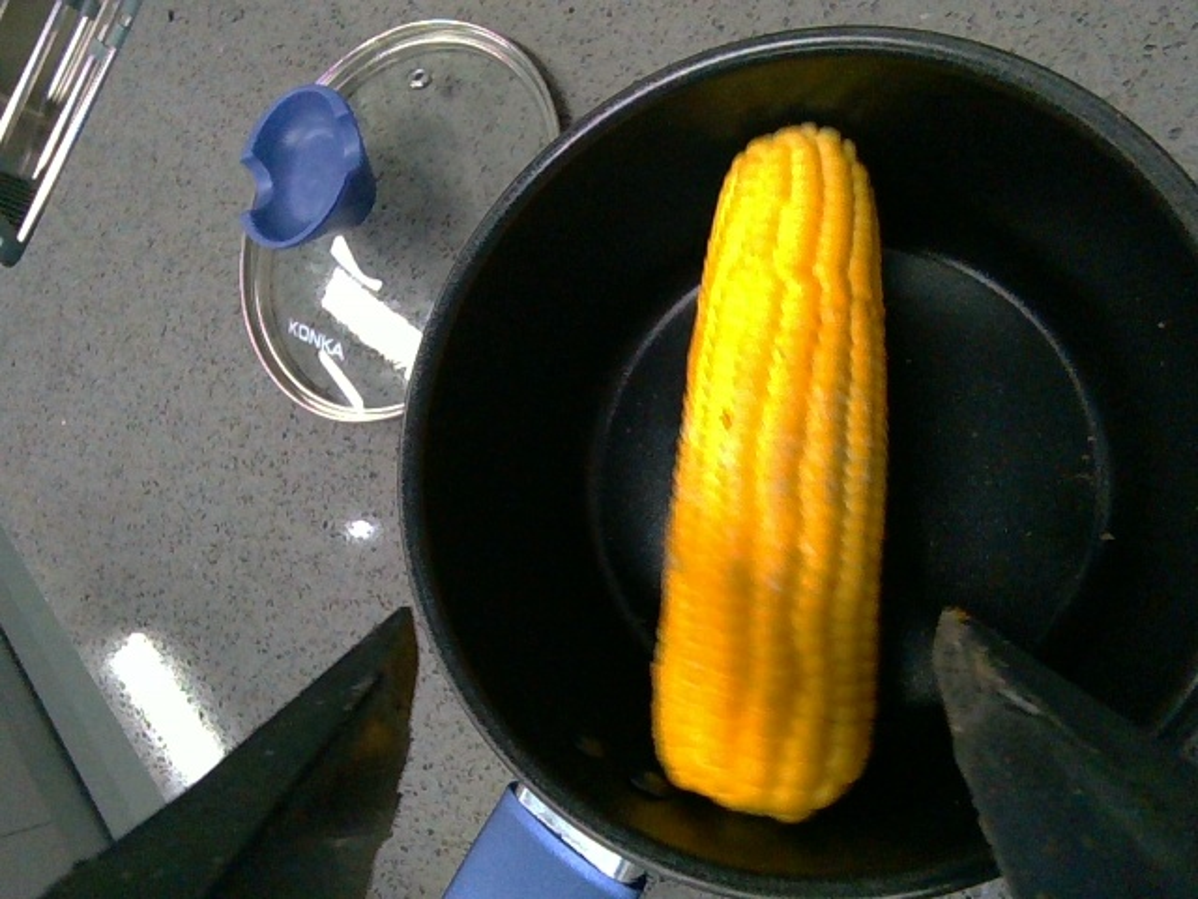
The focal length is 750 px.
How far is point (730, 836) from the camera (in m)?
0.156
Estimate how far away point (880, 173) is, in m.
0.185
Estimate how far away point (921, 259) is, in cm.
21.2
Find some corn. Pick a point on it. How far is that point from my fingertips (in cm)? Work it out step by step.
Where the fingertips would meet: at (658, 626), depth ≈ 10.0 cm
Corn: at (777, 471), depth ≈ 16.5 cm
Ahead = object depth - fingertip depth = 16.5 - 10.0 = 6.5 cm
Right of the fingertips ≈ 3.2 cm
Down from the fingertips ≈ -2.0 cm
Straight-line distance = √(ahead² + right² + down²) = √(6.5² + 3.2² + (-2.0)²) = 7.5 cm
